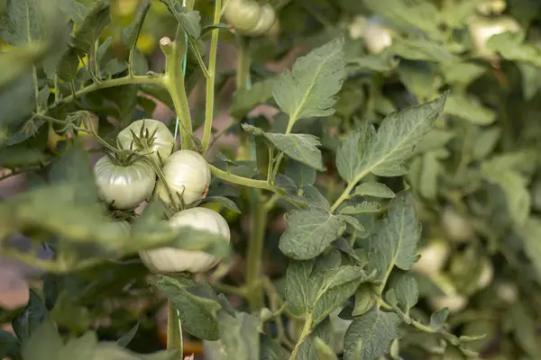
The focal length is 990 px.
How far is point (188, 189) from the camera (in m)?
0.792
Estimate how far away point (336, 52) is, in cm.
83.1
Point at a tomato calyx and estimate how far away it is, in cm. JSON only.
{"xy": [124, 157], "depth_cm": 78.6}
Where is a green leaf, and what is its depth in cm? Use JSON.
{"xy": [387, 142], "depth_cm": 83.4}
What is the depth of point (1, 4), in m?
0.770
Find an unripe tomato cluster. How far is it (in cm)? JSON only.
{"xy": [144, 185], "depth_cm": 77.7}
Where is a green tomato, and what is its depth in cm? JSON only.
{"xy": [187, 256], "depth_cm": 77.4}
